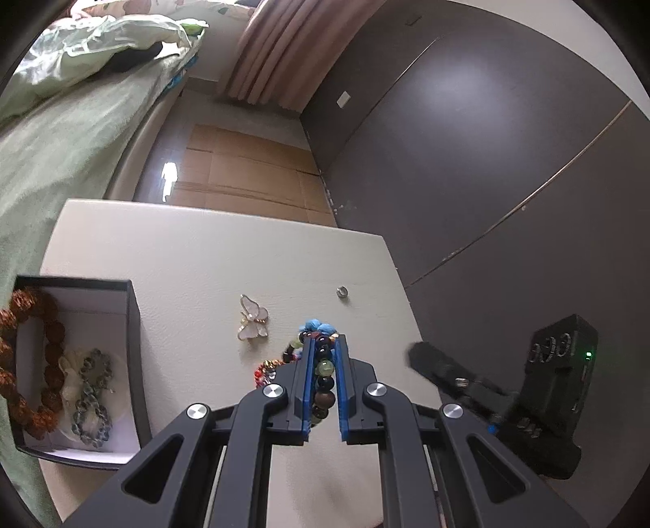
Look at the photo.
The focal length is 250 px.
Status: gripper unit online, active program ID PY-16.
Q1. Estimate how far from the lens the black box seen at (132,325) is. Give it in metres. Answer in a sentence.
A1. The camera depth at the black box seen at (132,325) is 0.124m.

Q2. How far back from the lens is point (184,195)? Give it in metres. Answer in a sentence.
A2. The image puts point (184,195) at a depth of 0.755m.

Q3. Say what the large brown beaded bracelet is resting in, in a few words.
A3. an open black-edged box

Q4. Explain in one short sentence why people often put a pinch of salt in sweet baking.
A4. A little salt balances the sweetness and brings out the other flavours.

Q5. the depth at the desk seen at (195,260)? Give it in metres. Answer in a sentence.
A5. The desk seen at (195,260) appears at a camera distance of 0.215m.

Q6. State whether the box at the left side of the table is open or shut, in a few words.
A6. it is open

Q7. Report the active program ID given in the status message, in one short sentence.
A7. The active program ID is PY-16.

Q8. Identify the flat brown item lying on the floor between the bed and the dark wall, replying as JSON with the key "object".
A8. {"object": "cardboard"}

Q9. In this picture, how far from the camera is the butterfly brooch seen at (252,322)? Give it in metres. Answer in a sentence.
A9. The butterfly brooch seen at (252,322) is at a depth of 0.216m.

